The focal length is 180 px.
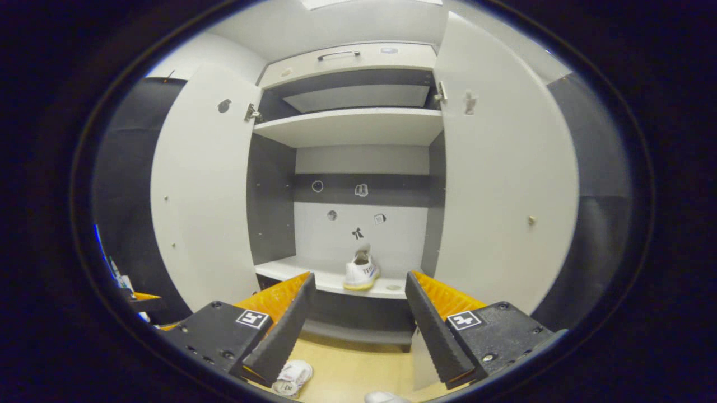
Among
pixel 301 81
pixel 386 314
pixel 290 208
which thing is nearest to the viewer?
pixel 301 81

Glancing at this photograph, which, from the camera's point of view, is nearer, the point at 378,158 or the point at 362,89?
the point at 362,89

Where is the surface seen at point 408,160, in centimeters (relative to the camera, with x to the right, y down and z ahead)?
(16.1, -17.4, 57.0)

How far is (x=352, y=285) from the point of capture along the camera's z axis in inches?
14.52

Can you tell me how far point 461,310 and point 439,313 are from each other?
0.048ft

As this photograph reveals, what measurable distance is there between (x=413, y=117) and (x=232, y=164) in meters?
0.440

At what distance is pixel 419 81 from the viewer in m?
0.366

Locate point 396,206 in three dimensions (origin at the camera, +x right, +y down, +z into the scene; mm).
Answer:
(122, 2, 589)

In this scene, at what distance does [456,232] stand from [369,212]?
362 mm

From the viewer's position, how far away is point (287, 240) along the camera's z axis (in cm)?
60.6

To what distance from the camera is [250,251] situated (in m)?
0.407

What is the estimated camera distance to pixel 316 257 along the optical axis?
0.657 metres

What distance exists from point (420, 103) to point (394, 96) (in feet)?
0.354

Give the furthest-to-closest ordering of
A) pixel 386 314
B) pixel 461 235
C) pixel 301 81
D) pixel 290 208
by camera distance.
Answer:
pixel 290 208 → pixel 386 314 → pixel 301 81 → pixel 461 235

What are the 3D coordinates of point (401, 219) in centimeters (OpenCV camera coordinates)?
(14.0, 5.4, 58.8)

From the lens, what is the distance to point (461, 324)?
0.193 feet

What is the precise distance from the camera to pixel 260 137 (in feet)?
1.403

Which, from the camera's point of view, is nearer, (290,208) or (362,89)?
(362,89)

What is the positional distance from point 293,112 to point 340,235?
56.3cm

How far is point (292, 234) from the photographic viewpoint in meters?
0.644

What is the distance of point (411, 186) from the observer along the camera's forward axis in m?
0.574

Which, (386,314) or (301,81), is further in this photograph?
(386,314)

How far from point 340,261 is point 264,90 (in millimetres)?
724
